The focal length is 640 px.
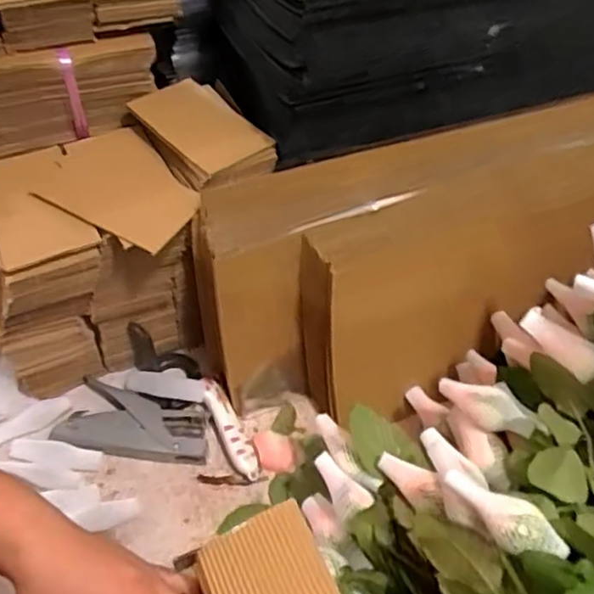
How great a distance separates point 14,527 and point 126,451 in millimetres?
245

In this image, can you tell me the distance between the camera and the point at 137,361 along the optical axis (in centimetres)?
67.6

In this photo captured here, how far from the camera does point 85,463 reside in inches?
24.56

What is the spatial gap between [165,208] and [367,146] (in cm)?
19.2

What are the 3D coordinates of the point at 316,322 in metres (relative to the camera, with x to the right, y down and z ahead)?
(0.017, 0.023, 0.608)

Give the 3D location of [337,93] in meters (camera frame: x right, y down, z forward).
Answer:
(0.035, -0.179, 0.554)

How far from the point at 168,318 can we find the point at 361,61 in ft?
1.053

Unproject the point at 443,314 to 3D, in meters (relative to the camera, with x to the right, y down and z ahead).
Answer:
(0.144, 0.016, 0.644)

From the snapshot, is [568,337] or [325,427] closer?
[568,337]

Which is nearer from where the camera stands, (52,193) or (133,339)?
(52,193)

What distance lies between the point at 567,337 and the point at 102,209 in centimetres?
39.1

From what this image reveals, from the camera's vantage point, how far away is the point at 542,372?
20.42 inches

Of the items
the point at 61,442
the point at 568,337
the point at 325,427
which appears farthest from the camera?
the point at 61,442

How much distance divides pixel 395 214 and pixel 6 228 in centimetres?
34.0

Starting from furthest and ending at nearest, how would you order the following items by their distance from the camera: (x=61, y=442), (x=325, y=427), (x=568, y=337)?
(x=61, y=442)
(x=325, y=427)
(x=568, y=337)

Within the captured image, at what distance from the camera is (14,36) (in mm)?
539

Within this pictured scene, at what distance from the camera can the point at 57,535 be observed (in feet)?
1.306

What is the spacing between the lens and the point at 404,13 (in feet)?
1.679

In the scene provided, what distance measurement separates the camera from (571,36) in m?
0.627

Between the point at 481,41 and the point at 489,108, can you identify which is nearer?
the point at 481,41

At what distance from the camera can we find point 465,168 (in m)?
0.614

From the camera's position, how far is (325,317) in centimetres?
60.4

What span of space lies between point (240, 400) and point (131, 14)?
39.2 cm
